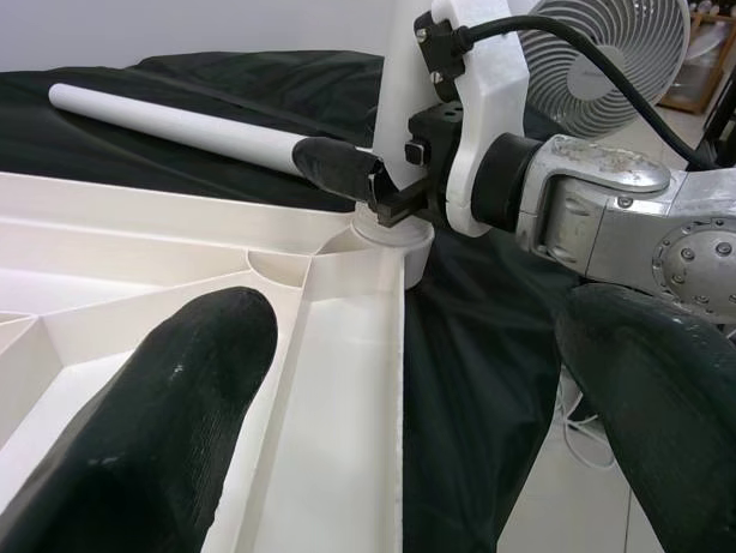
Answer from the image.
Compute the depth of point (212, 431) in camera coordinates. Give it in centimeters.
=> 7.3
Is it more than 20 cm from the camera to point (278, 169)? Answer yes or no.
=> yes
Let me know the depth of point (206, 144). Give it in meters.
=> 0.432
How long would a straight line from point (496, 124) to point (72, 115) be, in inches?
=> 16.1
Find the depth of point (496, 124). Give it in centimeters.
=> 24.1
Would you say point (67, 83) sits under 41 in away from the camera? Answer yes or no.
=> yes
